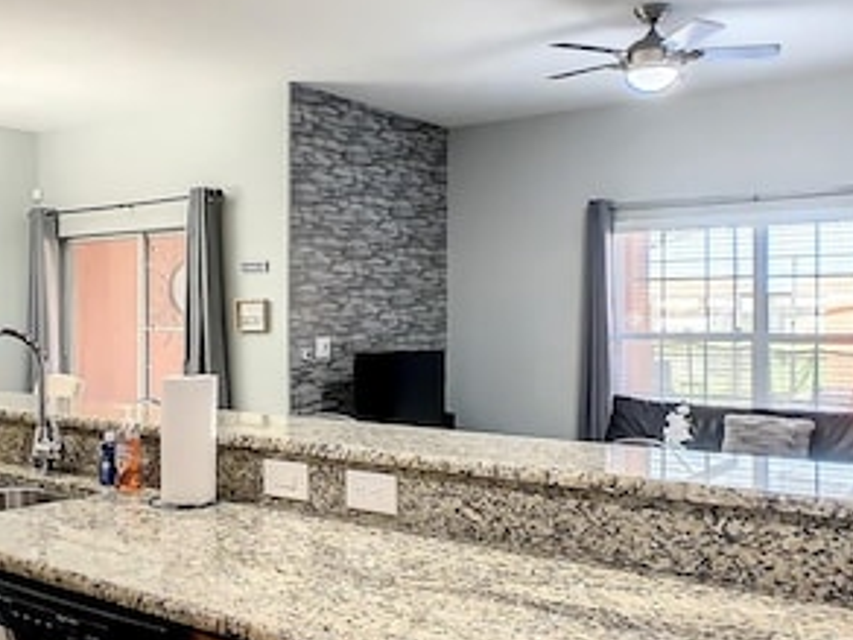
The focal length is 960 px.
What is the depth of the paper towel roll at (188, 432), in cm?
214.1
